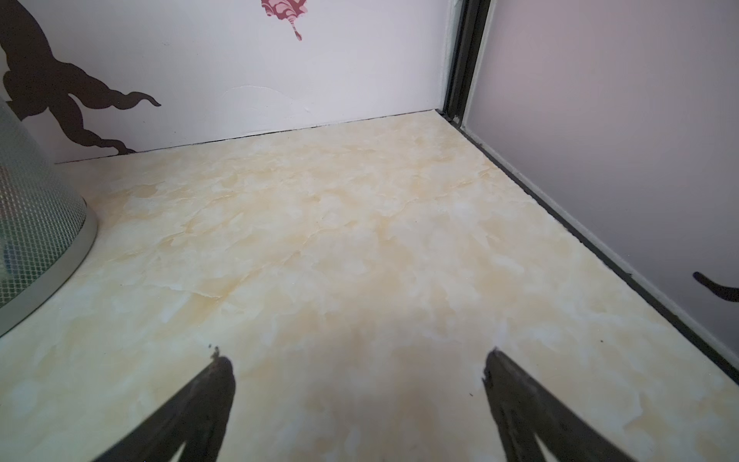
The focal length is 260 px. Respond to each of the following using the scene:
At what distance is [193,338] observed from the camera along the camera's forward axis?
0.184m

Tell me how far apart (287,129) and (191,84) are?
0.484ft

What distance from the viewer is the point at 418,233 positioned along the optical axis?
0.814 feet

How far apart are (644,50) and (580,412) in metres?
0.287

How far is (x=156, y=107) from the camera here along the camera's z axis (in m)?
0.392

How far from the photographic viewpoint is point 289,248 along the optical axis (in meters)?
0.240

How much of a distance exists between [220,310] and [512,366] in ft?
0.643

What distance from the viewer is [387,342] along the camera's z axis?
0.178 meters

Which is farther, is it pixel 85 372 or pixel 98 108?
pixel 98 108

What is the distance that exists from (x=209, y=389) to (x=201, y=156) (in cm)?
35.7

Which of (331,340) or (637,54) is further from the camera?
(637,54)

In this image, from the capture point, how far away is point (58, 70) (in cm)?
34.4

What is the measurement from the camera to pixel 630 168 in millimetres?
254

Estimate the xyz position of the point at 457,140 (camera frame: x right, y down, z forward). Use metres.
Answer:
(0.142, -0.106, 0.370)

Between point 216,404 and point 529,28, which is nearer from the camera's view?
point 216,404

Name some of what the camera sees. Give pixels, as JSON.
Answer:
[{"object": "bin", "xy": [32, 224]}]

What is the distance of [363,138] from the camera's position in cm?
38.5

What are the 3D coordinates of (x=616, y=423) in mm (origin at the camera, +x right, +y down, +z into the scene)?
(143, 106, 144)
